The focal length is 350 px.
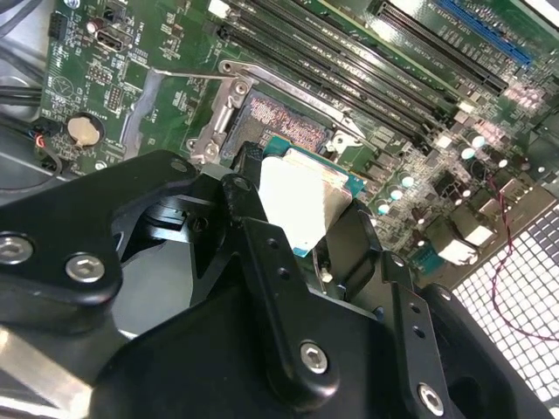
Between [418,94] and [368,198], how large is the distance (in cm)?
7.9

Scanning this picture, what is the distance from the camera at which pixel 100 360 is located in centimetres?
5.6

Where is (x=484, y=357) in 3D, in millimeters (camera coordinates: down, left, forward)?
(40, -55, 91)

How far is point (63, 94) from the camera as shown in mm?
214

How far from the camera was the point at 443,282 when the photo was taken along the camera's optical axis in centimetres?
26.5

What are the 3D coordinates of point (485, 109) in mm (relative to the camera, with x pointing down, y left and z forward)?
(-61, -129, 213)

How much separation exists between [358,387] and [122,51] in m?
0.210

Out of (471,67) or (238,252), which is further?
(471,67)

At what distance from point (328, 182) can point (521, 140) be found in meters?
0.166

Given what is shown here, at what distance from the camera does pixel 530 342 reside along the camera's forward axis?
19.2 centimetres

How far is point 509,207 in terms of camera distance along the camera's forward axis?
236 mm

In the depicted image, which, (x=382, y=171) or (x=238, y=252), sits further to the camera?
(x=382, y=171)

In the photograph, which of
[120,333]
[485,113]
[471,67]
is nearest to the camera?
[120,333]

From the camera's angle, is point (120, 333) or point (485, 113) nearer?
point (120, 333)

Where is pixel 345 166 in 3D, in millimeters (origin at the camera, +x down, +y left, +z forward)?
(-29, -47, 239)

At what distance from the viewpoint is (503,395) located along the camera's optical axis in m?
0.083

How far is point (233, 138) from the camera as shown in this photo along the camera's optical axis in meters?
0.225

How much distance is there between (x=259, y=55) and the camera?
0.648ft

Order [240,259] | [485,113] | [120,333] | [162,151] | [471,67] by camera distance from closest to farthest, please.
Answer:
[120,333]
[240,259]
[162,151]
[471,67]
[485,113]

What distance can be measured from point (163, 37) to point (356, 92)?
0.116 meters

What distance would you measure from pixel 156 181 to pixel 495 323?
222mm

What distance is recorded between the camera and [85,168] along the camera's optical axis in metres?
0.244

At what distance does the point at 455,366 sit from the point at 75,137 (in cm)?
24.0
